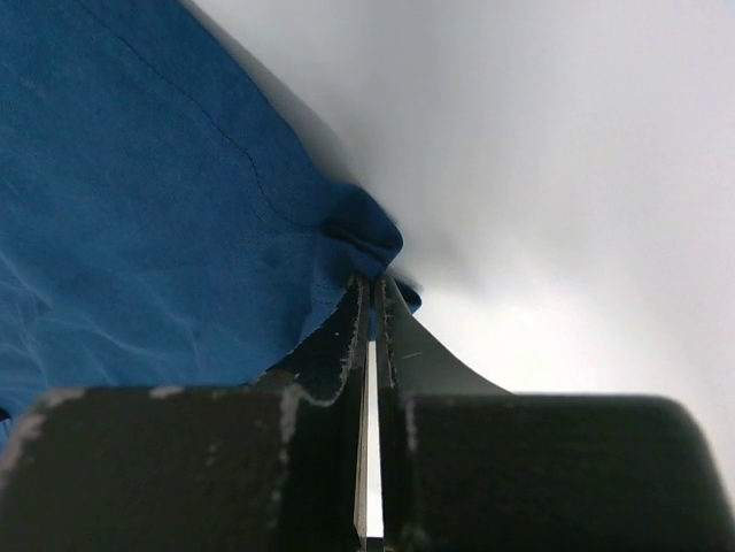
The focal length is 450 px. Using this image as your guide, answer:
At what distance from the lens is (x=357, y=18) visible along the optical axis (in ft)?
0.358

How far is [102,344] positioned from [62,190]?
0.100 m

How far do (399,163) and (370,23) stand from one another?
3.9 centimetres

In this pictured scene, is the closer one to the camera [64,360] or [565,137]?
[565,137]

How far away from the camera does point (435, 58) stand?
112mm

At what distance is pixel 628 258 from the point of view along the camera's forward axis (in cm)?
14.3

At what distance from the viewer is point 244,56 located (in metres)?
0.124

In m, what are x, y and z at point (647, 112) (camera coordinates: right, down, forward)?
(0.072, -0.043, 0.115)

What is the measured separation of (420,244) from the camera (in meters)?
0.156

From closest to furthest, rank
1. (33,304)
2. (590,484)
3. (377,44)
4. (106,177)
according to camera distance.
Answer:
1. (590,484)
2. (377,44)
3. (106,177)
4. (33,304)

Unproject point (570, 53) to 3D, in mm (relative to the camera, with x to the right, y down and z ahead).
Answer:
(49, -55, 109)

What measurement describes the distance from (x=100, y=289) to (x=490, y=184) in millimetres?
173

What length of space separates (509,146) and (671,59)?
1.66 inches

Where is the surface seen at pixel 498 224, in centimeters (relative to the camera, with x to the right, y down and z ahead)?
(4.1, -1.7, 14.5)

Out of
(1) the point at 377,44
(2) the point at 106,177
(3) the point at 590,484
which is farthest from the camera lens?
(2) the point at 106,177

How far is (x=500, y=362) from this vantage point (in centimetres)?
18.6

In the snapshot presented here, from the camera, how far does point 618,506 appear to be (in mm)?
28

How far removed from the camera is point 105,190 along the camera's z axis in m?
0.159

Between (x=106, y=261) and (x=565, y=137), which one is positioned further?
(x=106, y=261)

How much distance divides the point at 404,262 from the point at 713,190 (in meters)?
0.096

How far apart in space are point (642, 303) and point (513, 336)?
4.7 cm

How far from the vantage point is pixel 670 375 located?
0.555 ft

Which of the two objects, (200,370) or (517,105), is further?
(200,370)
